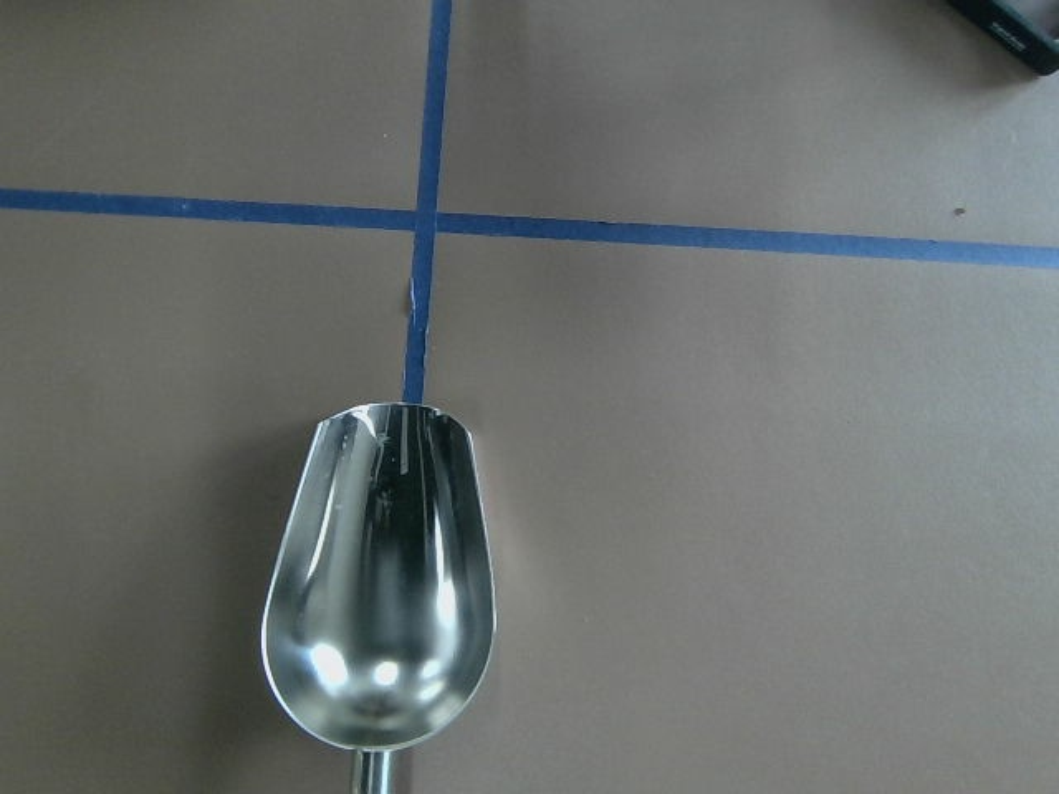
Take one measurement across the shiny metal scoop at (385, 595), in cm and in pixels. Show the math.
Real size ~ 14.9 cm
Opposite edges: (347, 748), (432, 408)
Size in the image = sqrt((432 - 347)**2 + (748 - 408)**2) = 350 px
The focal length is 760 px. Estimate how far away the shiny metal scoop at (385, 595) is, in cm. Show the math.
Depth = focal length * real size / size in the image = 760 * 14.9 / 350 = 32.4 cm
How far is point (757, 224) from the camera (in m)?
0.37
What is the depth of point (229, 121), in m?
0.38
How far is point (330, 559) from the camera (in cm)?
34.0
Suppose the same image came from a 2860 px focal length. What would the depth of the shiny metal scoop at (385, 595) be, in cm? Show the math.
Depth = focal length * real size / size in the image = 2860 * 14.9 / 350 = 121.8 cm
